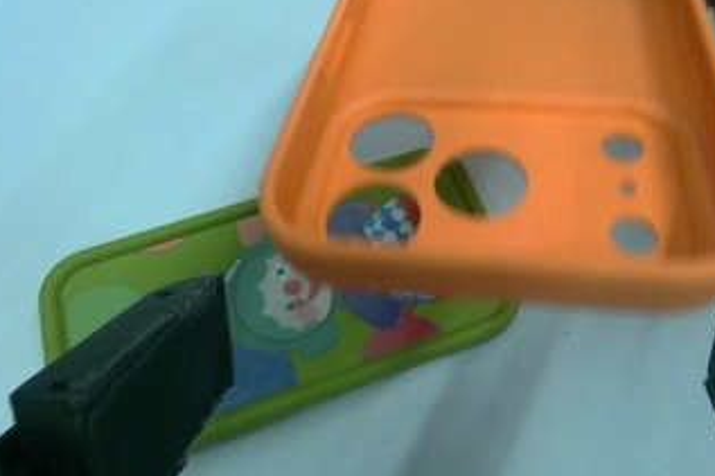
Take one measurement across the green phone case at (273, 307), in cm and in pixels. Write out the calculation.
Actual size ≈ 7.4 cm
Edge pixels: (242, 204), (304, 407)
Size in the image = √((304 − 242)² + (407 − 204)²) = 212 px
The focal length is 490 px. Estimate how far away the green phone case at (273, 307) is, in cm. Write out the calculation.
Distance = focal length × actual size ÷ size in the image = 490 × 7.4 ÷ 212 = 17.1 cm
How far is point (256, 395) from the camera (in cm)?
15.1
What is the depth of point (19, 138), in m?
0.195
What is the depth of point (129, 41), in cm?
21.7
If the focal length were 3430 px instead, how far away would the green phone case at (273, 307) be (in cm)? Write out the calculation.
Distance = focal length × actual size ÷ size in the image = 3430 × 7.4 ÷ 212 = 119.7 cm
